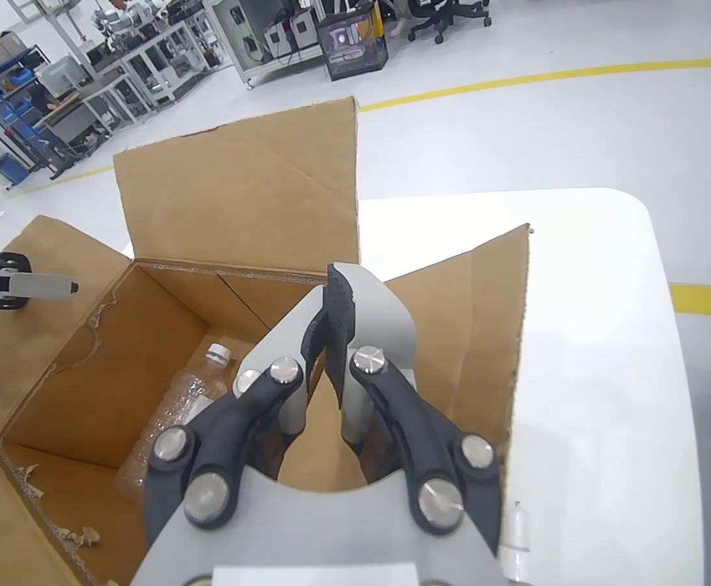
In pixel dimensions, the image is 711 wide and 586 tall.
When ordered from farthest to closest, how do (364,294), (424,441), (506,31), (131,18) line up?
(131,18) → (506,31) → (364,294) → (424,441)

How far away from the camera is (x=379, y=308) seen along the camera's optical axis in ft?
0.34

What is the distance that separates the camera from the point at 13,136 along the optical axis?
3.80 m

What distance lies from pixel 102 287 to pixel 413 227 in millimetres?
407

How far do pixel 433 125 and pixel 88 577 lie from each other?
79.56 inches

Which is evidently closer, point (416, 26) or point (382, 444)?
point (382, 444)

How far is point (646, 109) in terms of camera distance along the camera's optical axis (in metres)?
1.35

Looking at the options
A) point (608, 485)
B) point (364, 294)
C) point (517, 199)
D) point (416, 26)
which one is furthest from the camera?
point (416, 26)

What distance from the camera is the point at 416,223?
1.522 feet

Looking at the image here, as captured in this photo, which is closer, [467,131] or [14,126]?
[467,131]

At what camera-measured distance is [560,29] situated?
2014mm

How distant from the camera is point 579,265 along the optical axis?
35.5cm

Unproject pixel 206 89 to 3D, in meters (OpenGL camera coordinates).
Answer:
(-1.988, 2.693, -3.831)

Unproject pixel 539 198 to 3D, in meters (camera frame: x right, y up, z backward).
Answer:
(0.244, 0.126, -0.424)

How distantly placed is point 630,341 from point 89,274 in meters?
0.56

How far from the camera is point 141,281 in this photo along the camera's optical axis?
35.9cm

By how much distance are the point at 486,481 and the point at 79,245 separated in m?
0.42

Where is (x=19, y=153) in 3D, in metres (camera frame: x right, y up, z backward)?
(-5.165, 2.163, -4.006)

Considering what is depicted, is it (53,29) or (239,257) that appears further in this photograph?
(53,29)

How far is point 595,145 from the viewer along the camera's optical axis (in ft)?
4.30

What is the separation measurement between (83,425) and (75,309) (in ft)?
0.44

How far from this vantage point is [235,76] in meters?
3.74

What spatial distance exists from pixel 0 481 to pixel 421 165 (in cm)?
168.3
